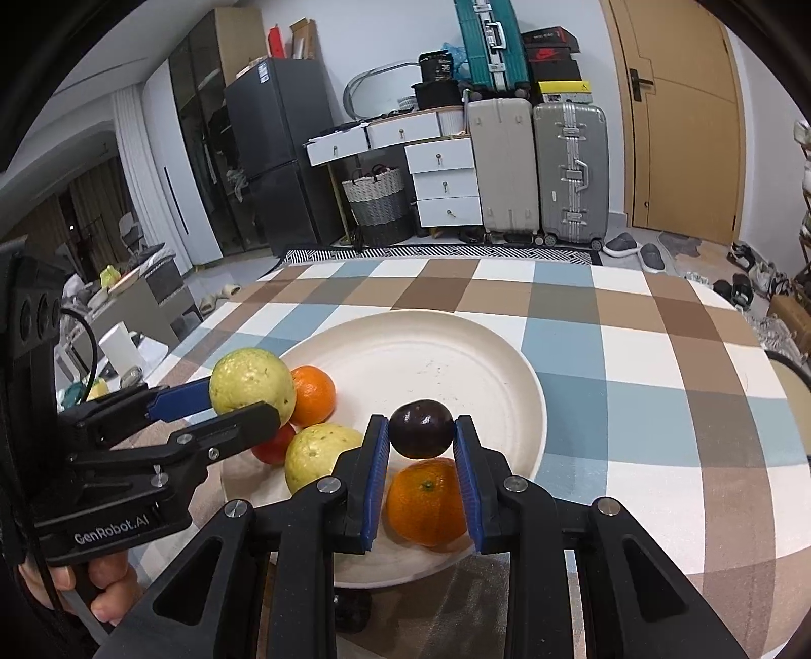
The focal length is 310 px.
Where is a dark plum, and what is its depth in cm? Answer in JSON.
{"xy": [422, 429], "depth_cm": 11.3}
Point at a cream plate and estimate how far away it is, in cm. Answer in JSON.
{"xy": [512, 355], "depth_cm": 18.8}
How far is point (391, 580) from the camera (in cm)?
9.8
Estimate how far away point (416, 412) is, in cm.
11.6
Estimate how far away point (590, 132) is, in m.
1.06
